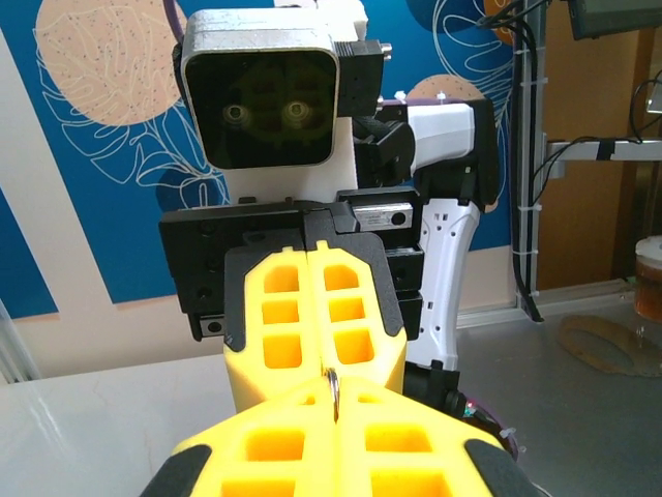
Does the gap between the lens and the black plastic housing located at column 259, row 254 exceed 6 centimeters?
yes
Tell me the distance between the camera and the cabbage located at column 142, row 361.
I can't answer that: there isn't a cabbage in the photo.
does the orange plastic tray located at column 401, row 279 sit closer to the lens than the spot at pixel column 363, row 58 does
I can't tell, because I don't see any orange plastic tray.
How far from the spot at pixel column 177, row 387 is the spot at pixel column 177, row 166?
39.0 centimeters
Is the small silver plate located at column 378, row 216 nearer the camera than the spot at pixel column 569, row 416, or is it the reverse?
the small silver plate located at column 378, row 216
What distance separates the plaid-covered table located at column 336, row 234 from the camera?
I can't find the plaid-covered table in this picture.
